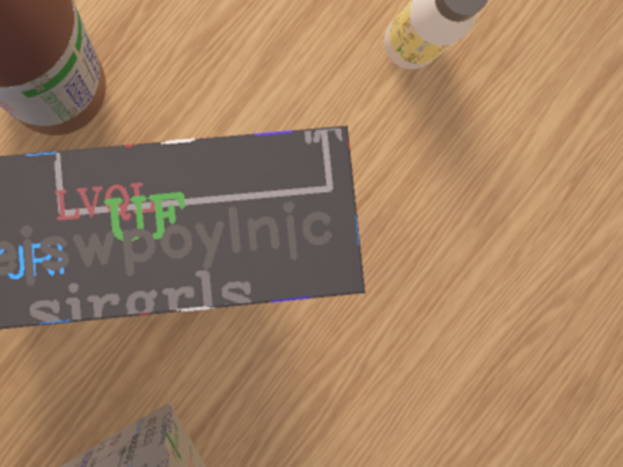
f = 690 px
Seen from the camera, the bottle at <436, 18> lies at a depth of 45.9 centimetres.
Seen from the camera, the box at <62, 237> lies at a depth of 20.1 centimetres.
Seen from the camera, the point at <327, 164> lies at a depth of 21.7 centimetres.
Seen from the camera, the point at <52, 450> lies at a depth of 48.6 centimetres.
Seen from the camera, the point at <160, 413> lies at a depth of 47.9 centimetres.
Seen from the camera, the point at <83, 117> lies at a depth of 47.3 centimetres.
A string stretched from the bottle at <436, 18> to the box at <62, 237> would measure 33.1 centimetres.
